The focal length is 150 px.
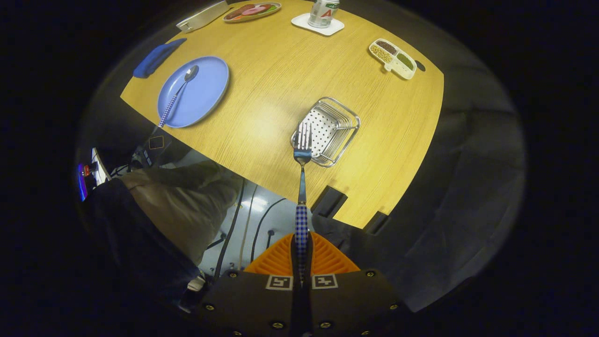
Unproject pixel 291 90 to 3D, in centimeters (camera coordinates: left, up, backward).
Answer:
(2.5, 20.2, -27.4)

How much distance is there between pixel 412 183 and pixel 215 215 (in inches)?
25.98

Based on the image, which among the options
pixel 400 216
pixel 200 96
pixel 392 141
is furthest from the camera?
pixel 400 216

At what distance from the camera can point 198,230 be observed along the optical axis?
30.6 cm

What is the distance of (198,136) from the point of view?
269mm

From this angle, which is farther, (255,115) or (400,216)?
(400,216)

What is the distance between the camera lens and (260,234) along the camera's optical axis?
1.118m

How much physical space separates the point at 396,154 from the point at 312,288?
15.49 inches

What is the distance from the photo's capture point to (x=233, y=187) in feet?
2.484

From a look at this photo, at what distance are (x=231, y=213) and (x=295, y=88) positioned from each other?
1.065 meters

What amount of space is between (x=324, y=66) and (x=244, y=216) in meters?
1.138

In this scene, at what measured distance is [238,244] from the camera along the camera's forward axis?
1099 millimetres

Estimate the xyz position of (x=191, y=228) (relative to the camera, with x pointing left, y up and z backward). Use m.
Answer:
(0.276, -0.153, -0.282)

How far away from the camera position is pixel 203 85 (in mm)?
233

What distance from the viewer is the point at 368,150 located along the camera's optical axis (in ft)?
1.087

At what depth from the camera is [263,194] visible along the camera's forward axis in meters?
1.060

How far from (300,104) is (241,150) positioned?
0.533 ft

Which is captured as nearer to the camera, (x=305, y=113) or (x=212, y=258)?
(x=305, y=113)

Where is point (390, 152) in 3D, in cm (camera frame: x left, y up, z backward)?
(-21.8, 6.3, -34.1)

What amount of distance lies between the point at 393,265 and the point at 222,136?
0.768 m

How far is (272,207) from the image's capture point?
108.6cm

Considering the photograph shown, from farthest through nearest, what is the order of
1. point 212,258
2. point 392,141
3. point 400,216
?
point 212,258 > point 400,216 > point 392,141
